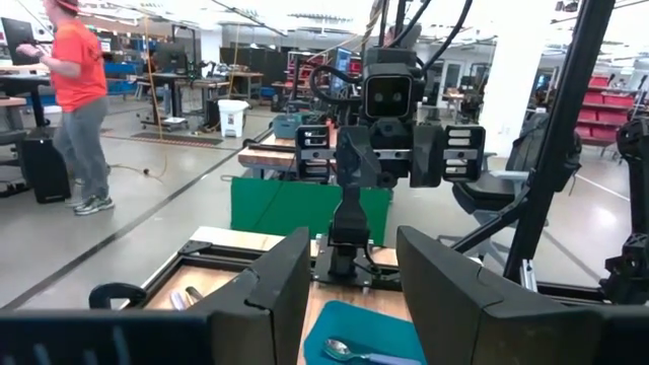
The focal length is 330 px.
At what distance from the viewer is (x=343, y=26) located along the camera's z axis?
4.84 metres

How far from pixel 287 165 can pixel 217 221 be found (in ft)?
4.64

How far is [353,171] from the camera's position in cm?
31.9

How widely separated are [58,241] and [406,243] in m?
3.07

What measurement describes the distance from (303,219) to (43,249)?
195.4cm

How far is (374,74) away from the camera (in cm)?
31.9

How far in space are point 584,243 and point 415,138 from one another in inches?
137.39

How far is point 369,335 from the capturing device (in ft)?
1.84

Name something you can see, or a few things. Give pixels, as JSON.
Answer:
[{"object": "orange shirt", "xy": [82, 89]}]

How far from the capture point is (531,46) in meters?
3.98

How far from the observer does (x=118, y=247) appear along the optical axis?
2381 millimetres

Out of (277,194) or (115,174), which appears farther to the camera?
(115,174)

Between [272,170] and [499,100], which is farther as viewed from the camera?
[499,100]

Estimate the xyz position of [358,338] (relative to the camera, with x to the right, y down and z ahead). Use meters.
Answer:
(0.055, 0.264, 0.564)

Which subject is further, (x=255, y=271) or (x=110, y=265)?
(x=110, y=265)

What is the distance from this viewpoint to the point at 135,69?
5.50 meters

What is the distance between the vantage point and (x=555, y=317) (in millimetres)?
43

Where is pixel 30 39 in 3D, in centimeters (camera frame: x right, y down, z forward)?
(-304.4, -150.6, 335.1)
